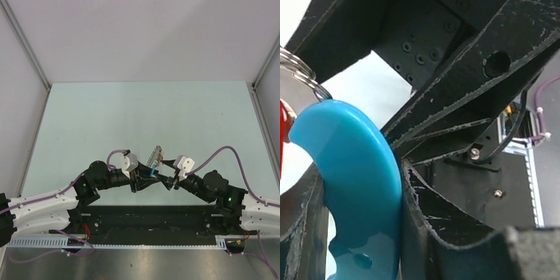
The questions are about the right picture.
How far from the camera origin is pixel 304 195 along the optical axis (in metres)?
0.10

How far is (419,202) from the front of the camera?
9.9 centimetres

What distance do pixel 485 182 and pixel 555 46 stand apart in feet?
1.05

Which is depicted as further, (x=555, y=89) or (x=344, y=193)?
(x=555, y=89)

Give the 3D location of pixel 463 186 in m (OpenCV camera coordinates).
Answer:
(0.050, 0.054, 0.417)

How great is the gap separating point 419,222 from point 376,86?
0.43 metres

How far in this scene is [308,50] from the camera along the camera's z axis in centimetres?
14.3

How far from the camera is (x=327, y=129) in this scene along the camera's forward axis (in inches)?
4.18

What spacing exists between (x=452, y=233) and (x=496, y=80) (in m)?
0.06

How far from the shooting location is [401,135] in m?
0.14

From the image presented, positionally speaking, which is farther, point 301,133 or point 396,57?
point 396,57

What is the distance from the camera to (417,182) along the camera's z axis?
11.7 cm

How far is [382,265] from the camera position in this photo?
4.69 inches

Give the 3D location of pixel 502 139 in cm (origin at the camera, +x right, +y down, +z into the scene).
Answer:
(10.8, -0.1, 48.0)

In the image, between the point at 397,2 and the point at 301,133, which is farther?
the point at 397,2

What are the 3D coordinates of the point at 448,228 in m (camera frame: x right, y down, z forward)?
(0.006, 0.020, 0.080)

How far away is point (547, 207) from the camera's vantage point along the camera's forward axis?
1.420 ft

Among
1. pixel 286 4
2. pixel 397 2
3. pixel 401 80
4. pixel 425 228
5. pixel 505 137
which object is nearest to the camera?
pixel 425 228

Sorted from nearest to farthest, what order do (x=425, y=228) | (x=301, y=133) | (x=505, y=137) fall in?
(x=425, y=228)
(x=301, y=133)
(x=505, y=137)

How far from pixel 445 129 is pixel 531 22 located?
5.6 centimetres

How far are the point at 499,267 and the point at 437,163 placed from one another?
384 millimetres

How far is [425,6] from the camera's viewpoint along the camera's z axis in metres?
0.15
